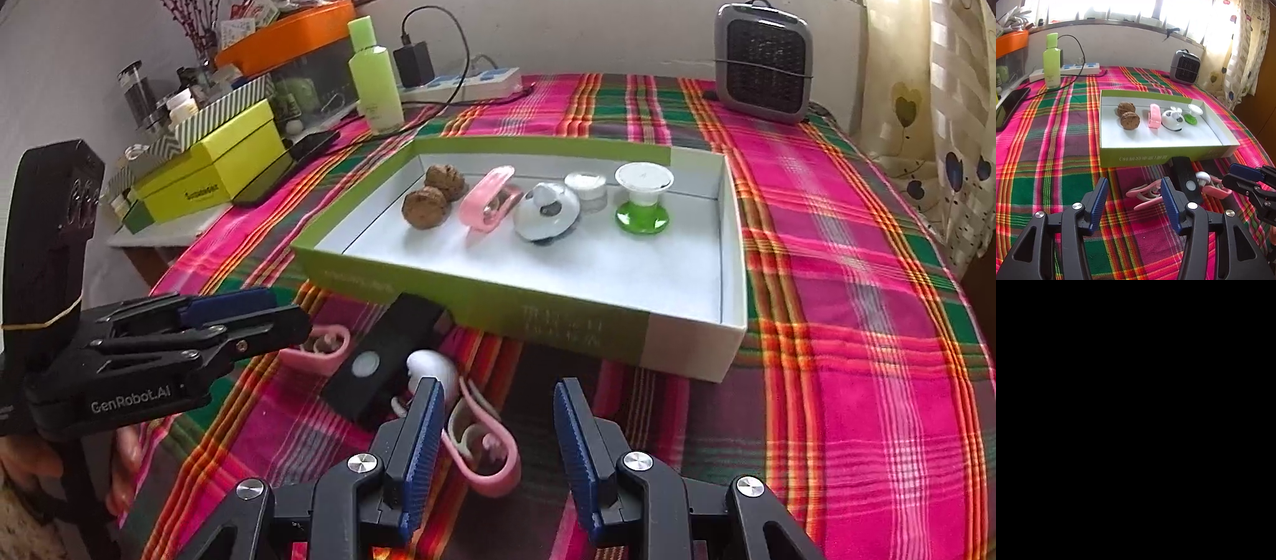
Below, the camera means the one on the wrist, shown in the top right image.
What's the range from the camera to the shallow green tray at pixel (x=1156, y=154)? -> 15.3 cm
Depth-wise, which is further back, pixel (x=1093, y=151) or the tall green bottle at pixel (x=1052, y=61)? -> the tall green bottle at pixel (x=1052, y=61)
Quick one: depth of the white power strip at pixel (x=1074, y=70)? -> 35.1 cm
